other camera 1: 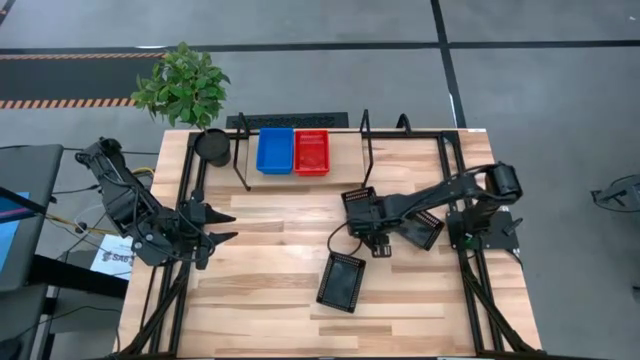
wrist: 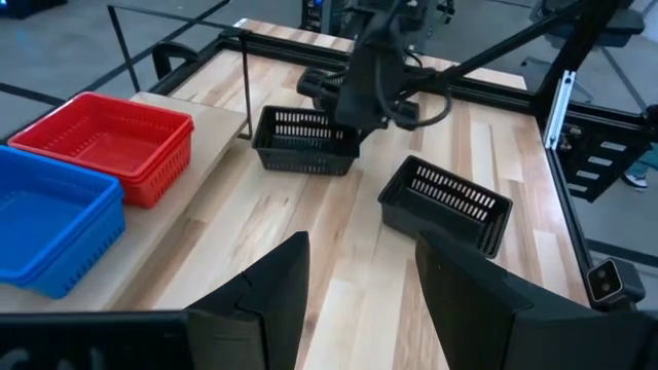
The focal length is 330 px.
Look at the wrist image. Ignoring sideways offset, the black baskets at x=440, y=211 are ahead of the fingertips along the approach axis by thirty-seven centimetres.
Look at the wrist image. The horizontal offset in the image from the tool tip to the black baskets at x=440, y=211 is fifteen centimetres right.
